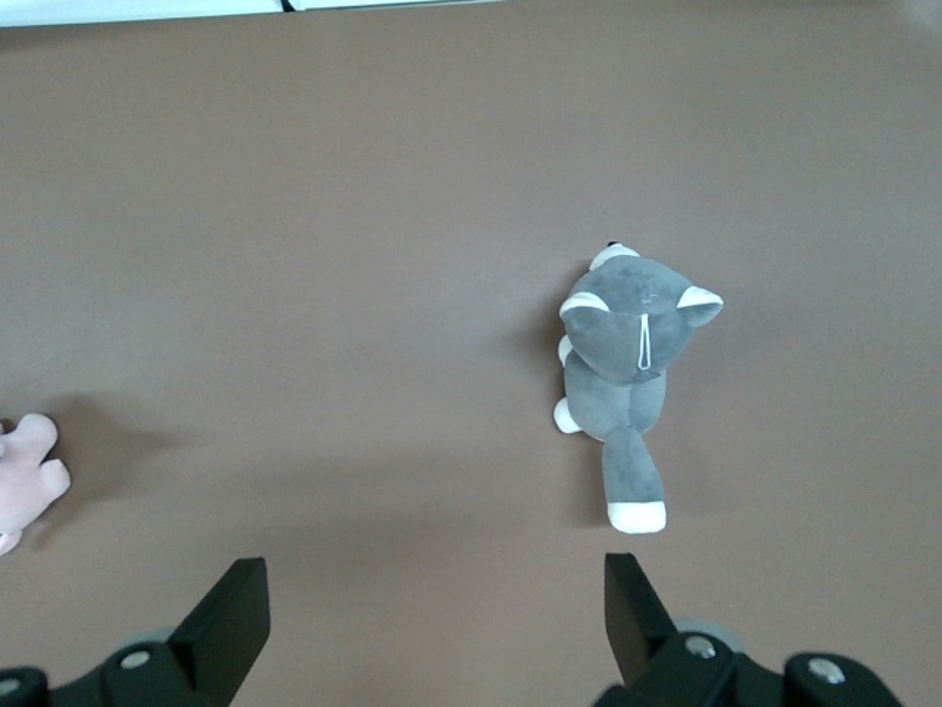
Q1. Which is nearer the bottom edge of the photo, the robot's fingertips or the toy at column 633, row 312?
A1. The robot's fingertips

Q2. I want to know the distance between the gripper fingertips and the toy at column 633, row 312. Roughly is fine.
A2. Approximately 36cm

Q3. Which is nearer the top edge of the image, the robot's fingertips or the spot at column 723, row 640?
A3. The robot's fingertips

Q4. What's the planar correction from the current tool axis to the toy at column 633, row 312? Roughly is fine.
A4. 15cm to the right and 6cm up

